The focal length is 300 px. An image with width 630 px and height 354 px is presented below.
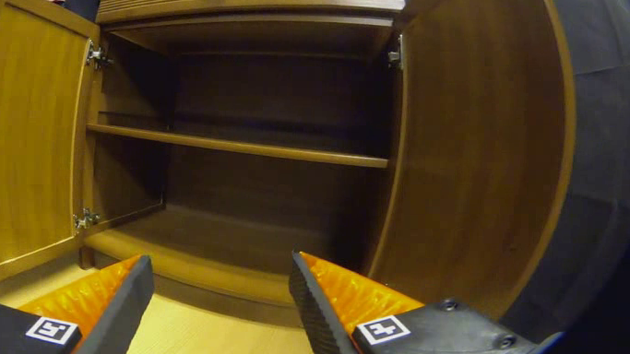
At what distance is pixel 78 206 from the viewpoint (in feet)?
1.444

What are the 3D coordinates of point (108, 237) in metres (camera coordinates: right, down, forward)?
(-0.431, 0.174, 0.521)

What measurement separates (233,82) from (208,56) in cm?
11.4

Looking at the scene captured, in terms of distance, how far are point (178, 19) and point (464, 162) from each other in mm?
465

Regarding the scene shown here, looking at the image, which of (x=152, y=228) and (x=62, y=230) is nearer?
(x=62, y=230)

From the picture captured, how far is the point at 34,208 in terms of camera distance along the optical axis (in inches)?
12.67

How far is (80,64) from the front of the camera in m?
0.357

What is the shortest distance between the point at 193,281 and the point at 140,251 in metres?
0.145

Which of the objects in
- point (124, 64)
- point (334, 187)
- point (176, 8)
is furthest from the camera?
point (334, 187)

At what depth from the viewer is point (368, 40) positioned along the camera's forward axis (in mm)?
453

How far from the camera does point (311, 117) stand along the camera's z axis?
699 mm

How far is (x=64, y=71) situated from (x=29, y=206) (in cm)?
27.6

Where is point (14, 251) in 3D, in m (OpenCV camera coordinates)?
(-0.453, 0.177, 0.278)

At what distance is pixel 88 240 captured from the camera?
47.7 cm

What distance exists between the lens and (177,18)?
376 mm

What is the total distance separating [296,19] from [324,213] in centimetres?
57.7

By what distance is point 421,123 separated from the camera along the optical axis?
324 mm

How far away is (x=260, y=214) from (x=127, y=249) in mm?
380

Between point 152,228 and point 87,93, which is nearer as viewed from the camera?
point 87,93

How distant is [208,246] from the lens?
0.654 m

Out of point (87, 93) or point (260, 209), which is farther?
point (260, 209)

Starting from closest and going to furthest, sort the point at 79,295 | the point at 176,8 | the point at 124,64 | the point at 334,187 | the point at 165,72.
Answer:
the point at 79,295 < the point at 176,8 < the point at 124,64 < the point at 165,72 < the point at 334,187

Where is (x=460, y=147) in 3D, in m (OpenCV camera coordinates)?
(0.131, -0.021, 0.239)
